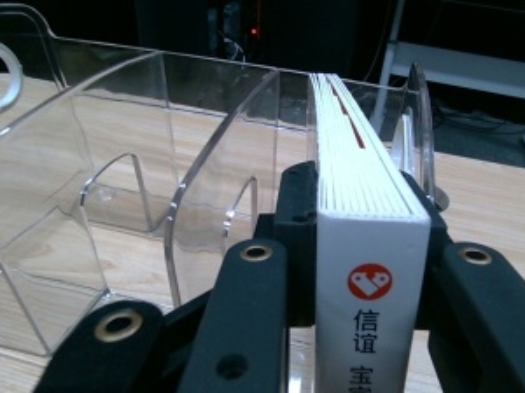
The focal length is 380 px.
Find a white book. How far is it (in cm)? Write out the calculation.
Pixel: (370, 227)
Edges: (318, 233), (430, 232)
Size in the image = sqrt((430 - 318)^2 + (233 - 232)^2) = 112 px
Physical size: about 2.0 cm
Depth = focal length * physical size / size in the image = 380 * 2.0 / 112 = 6.8 cm
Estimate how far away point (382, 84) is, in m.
1.659
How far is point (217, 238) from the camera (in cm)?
17.6
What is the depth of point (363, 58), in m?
1.722
